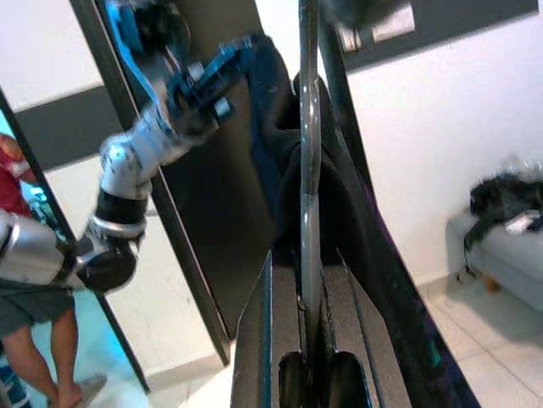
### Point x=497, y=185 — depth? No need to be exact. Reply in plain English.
Point x=497, y=185 sits 42 inches from the camera.

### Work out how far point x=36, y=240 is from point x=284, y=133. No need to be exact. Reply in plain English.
In the real scene, point x=36, y=240 and point x=284, y=133 are separated by 14 inches, point to point.

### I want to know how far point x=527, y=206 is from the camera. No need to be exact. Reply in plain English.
From the lens, point x=527, y=206 is about 41 inches away.

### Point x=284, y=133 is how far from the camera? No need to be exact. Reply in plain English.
Relative to the camera, point x=284, y=133 sits at a depth of 5 inches.

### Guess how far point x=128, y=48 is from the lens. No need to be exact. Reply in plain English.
Point x=128, y=48 appears at a camera distance of 12 inches.

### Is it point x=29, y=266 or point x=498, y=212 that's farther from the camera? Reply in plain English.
Depth comparison of point x=29, y=266 and point x=498, y=212: the farther is point x=498, y=212.

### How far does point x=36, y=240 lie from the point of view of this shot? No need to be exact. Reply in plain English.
The range from the camera to point x=36, y=240 is 14 inches.

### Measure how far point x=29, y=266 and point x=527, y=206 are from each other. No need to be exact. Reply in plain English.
The straight-line distance between point x=29, y=266 and point x=527, y=206 is 49 inches.

